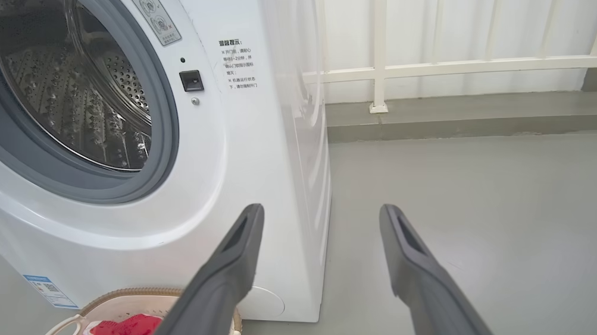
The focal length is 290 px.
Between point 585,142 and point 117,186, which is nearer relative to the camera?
point 117,186

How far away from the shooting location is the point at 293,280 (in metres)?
0.477

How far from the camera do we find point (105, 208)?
478mm

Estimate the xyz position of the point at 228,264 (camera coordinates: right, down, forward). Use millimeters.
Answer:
(-18, 25, 77)

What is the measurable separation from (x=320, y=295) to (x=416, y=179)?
52.0 centimetres

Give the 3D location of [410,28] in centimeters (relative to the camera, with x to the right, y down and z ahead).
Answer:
(43.0, -53.3, 107.4)

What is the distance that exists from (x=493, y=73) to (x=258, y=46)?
4.103ft

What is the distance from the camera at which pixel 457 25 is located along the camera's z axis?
104.0 centimetres

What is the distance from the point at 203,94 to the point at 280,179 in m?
0.136

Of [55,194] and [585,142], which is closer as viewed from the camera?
[55,194]

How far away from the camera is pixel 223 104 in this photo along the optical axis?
0.327 metres

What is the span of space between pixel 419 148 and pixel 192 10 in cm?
96.8

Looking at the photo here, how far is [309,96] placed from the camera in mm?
513

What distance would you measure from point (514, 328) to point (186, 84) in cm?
66.3

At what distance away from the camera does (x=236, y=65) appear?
0.301 metres

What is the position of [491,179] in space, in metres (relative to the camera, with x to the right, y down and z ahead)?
(0.592, 0.035, 0.854)

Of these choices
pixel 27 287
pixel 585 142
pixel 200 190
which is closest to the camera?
pixel 200 190

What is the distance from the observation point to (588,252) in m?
0.586

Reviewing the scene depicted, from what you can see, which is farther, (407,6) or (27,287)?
(407,6)

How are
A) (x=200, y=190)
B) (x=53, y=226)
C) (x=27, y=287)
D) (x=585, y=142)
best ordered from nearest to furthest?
(x=200, y=190)
(x=53, y=226)
(x=27, y=287)
(x=585, y=142)

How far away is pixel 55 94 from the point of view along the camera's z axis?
0.610m

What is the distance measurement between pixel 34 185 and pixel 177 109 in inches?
12.45

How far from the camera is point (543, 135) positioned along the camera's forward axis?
3.316 ft
